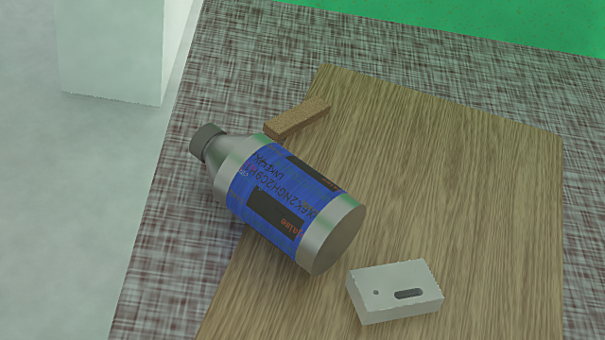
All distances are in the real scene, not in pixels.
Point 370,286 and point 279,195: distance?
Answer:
92 mm
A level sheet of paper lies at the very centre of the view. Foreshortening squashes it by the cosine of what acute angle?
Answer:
46 degrees
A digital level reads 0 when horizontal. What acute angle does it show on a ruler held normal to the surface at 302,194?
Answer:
72 degrees
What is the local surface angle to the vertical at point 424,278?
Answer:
90 degrees
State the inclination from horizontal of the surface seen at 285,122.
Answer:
0 degrees
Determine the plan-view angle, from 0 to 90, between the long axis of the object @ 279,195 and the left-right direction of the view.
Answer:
40 degrees
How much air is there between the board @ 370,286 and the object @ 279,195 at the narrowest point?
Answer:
17 mm
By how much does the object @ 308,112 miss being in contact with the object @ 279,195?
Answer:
47 mm
